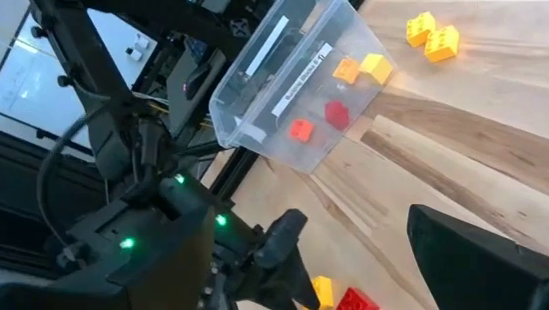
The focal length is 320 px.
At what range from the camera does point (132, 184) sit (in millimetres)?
315

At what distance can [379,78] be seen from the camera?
1.471ft

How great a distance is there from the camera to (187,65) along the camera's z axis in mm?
1278

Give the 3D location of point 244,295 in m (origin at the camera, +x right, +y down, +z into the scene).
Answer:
(-0.033, 0.152, 0.347)

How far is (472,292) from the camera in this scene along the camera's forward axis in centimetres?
7.4

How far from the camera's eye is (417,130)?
0.382m

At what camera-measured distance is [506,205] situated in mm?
272

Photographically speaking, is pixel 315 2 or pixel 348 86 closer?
pixel 348 86

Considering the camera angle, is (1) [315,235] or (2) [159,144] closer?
(2) [159,144]

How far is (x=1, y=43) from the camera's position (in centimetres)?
261.8

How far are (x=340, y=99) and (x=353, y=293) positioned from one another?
24.9 centimetres

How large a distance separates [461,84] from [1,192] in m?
2.590

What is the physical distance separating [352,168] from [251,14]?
26.06 inches

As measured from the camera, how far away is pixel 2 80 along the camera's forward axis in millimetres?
2606

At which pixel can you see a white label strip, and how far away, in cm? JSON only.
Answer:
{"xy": [299, 77], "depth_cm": 40.6}

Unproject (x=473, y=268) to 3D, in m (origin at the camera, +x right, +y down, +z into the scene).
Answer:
(0.046, 0.026, 0.073)

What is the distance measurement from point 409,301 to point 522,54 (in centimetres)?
27.2

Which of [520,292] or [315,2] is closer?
[520,292]
